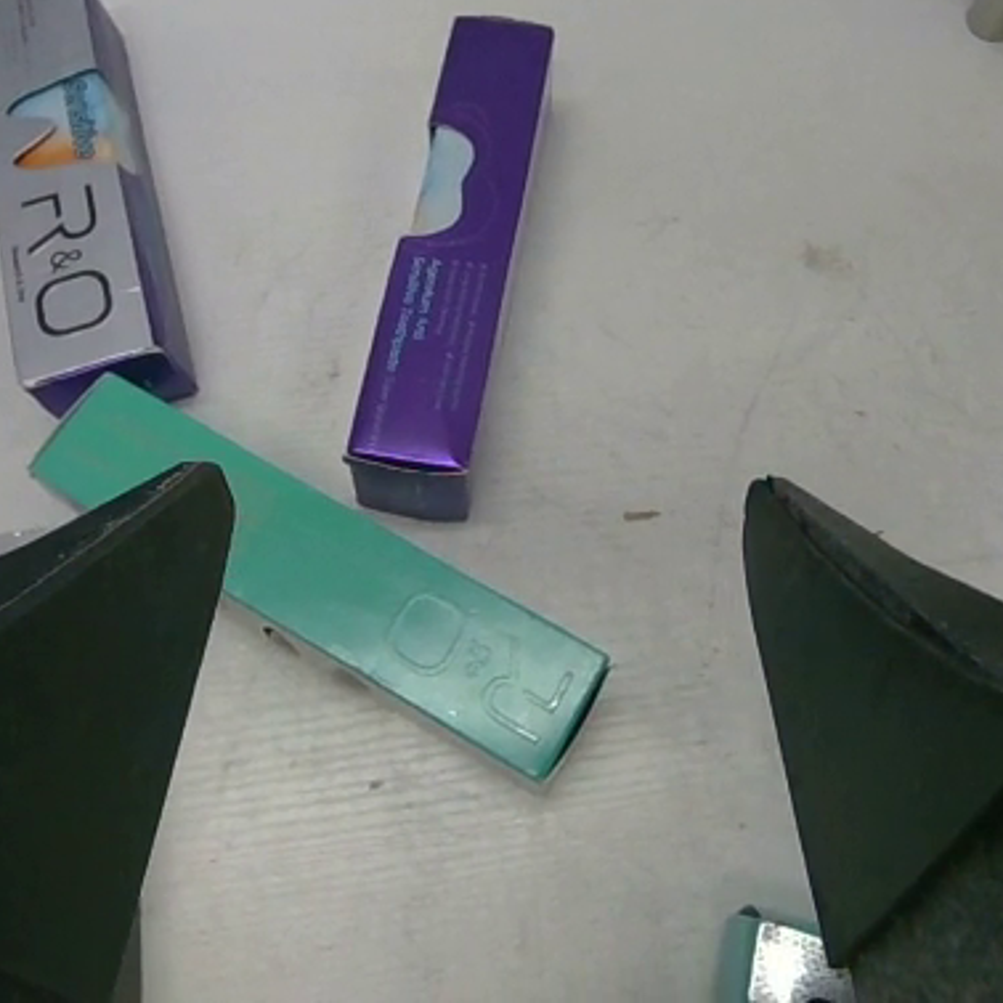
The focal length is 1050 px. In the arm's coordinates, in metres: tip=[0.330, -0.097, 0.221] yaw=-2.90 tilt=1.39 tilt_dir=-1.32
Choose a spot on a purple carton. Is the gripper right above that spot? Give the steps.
Purple carton: pixel (444, 306)
Going straight down, the gripper lands at: (506, 714)
Error right in the picture: about -0.024 m
Error up in the picture: about 0.129 m
Picture right, in the arm's axes = (cos(yaw), sin(yaw)) = (cos(-2.90), sin(-2.90)) = (-0.971, -0.239)
Picture up, in the arm's axes = (-sin(yaw), cos(yaw)) = (0.239, -0.971)
Move = error right * picture right + error up * picture up = -0.024 * (-0.971, -0.239) + 0.129 * (0.239, -0.971) = (0.054, -0.120) m
Target = tip + move = (0.330, -0.097) + (0.054, -0.120) = (0.384, -0.217) m
Distance to move = sqrt(0.054^2 + (-0.120)^2) = 0.132 m
Lined up (within 0.02 m)? 0.132 >= 0.02, so no
